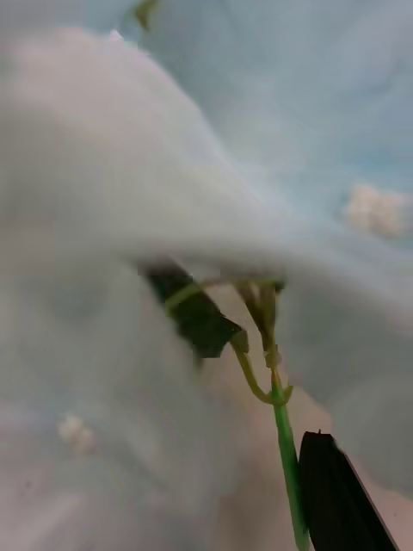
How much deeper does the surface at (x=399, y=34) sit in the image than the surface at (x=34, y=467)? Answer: 2.5 inches
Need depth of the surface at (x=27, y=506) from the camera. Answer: 4.3 inches
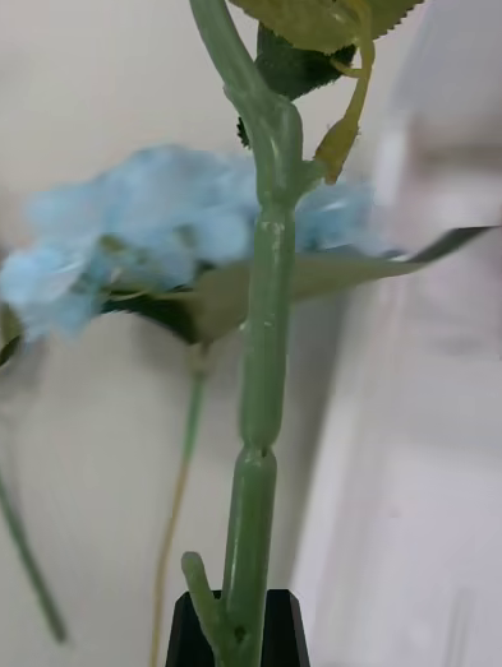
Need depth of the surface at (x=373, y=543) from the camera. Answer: 9.3 inches
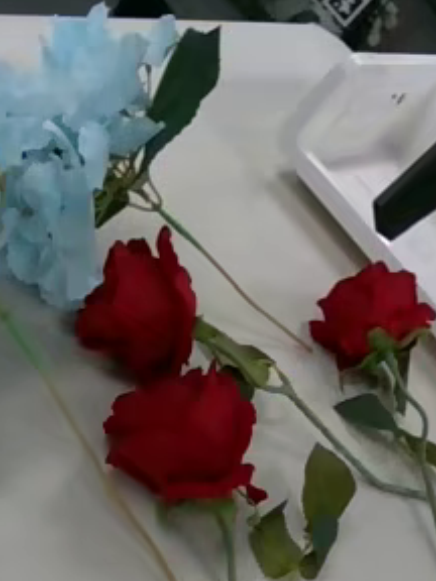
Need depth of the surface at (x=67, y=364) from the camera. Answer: 18.1 inches
